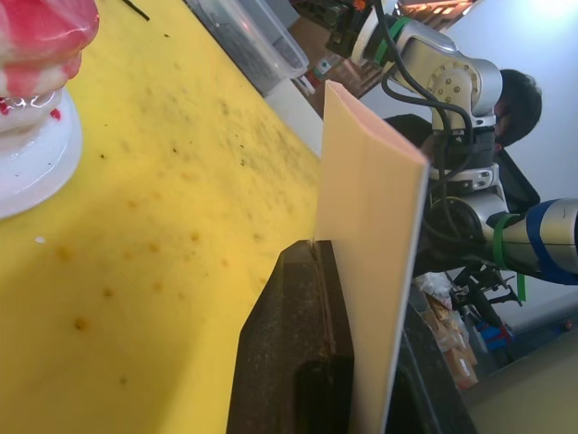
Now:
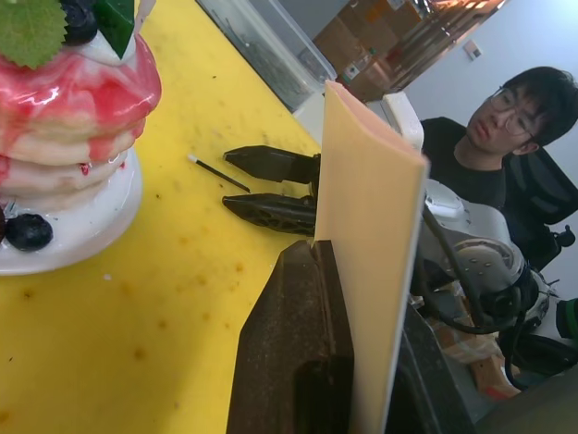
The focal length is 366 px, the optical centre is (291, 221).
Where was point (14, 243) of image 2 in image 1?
out of view
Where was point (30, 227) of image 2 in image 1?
out of view
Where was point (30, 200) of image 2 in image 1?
out of view
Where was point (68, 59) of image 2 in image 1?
out of view
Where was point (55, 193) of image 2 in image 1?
out of view
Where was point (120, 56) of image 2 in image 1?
out of view
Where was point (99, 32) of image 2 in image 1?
out of view
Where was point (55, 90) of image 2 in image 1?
out of view
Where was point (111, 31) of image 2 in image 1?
out of view
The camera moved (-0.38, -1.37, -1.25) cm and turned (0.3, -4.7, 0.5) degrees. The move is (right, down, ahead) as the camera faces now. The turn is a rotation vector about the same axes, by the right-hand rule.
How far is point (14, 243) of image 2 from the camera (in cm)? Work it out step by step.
Match in image 1: out of view, so can't triangulate
Estimated depth ≈ 11.2 cm
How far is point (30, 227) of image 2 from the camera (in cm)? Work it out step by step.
Match in image 1: out of view, so can't triangulate
Estimated depth ≈ 11.4 cm
